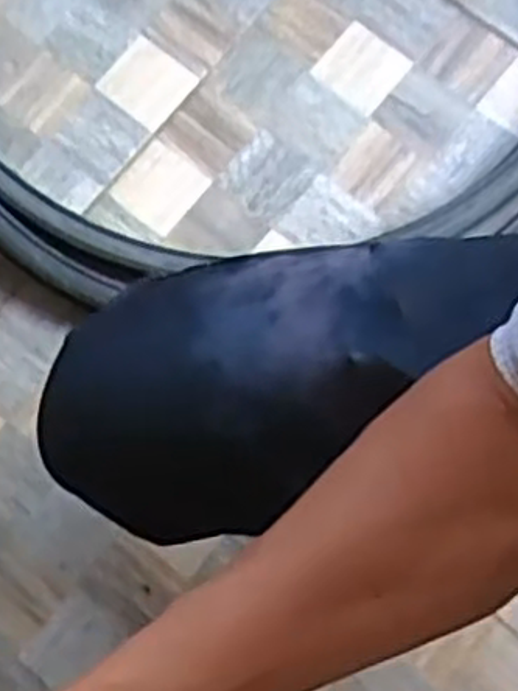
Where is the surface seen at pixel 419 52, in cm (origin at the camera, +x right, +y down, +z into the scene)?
(13.9, -25.6, 92.6)

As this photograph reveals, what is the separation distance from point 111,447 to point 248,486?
8.1 cm

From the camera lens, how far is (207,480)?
2.008ft

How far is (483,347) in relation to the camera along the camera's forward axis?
0.455m

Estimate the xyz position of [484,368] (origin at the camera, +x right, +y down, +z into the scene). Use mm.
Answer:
(92, 9, 447)

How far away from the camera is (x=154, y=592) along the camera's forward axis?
0.844 meters

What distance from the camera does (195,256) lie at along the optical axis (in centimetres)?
87.2

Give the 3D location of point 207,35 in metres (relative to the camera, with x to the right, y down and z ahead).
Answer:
(-0.045, -0.273, 0.917)

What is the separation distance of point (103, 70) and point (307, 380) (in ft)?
1.557

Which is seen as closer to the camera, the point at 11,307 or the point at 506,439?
the point at 506,439

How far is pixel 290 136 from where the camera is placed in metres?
0.910

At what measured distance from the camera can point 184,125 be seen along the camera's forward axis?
0.906 meters

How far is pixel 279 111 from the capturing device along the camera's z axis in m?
0.912

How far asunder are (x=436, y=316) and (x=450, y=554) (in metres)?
0.159

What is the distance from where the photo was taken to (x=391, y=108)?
914mm

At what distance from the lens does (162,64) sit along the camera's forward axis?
917mm

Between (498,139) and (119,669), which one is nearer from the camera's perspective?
(119,669)

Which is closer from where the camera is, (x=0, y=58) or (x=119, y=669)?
(x=119, y=669)

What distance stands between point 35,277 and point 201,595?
1.652ft

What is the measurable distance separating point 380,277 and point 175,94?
41.0cm

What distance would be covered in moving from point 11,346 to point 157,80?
265mm
